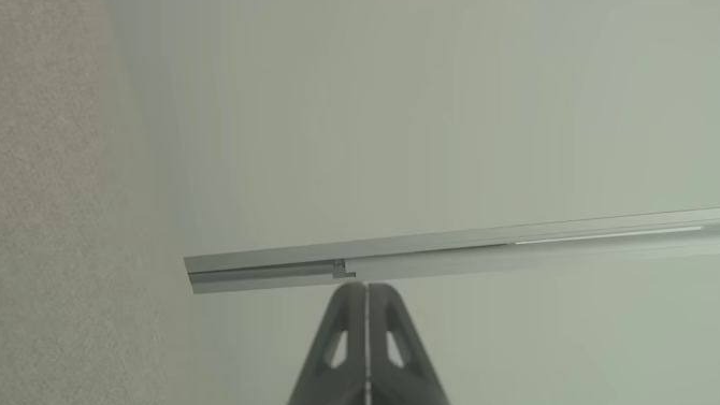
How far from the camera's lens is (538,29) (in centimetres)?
50.9

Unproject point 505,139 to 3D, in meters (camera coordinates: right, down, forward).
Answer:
(0.149, -0.063, 0.543)

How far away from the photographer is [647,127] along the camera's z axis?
1.752 feet

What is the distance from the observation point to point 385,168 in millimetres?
557

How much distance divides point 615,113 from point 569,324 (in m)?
0.26

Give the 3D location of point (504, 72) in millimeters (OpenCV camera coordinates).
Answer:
(141, -124, 523)

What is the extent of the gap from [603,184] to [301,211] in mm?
323

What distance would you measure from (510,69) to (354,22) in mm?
156

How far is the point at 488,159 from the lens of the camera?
1.806 feet

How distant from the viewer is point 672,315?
2.048ft

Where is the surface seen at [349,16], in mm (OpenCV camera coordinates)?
(-8, -170, 510)

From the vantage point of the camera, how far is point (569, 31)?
509 millimetres

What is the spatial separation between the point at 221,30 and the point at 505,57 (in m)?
0.27

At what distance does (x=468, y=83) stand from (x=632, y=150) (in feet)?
0.61

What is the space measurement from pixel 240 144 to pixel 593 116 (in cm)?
35.9

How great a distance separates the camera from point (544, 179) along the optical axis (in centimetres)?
55.5

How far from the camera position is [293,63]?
0.53 m

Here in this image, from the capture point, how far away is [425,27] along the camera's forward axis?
1.679 feet
